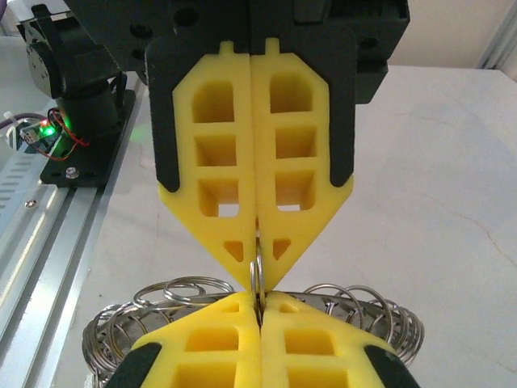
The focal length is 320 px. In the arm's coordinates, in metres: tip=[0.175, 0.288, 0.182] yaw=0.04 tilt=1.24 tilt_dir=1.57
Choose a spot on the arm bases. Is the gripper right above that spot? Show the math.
Arm bases: pixel (85, 153)
Going straight down, the gripper lands at: (261, 307)
Offset right in the image ≈ -0.190 m
Offset up in the image ≈ 0.249 m
Image right, in the arm's axes = (cos(yaw), sin(yaw)) = (cos(0.04), sin(0.04)) = (0.999, 0.040)
Image up, in the arm's axes = (-sin(yaw), cos(yaw)) = (-0.040, 0.999)
Move = offset right * image right + offset up * image up = -0.190 * (0.999, 0.040) + 0.249 * (-0.040, 0.999) = (-0.200, 0.241) m
New position = tip + move = (0.175, 0.288) + (-0.200, 0.241) = (-0.025, 0.529) m
Length of the move = sqrt((-0.200)^2 + 0.241^2) = 0.313 m
Lined up (within 0.02 m)? 0.313 >= 0.02, so no
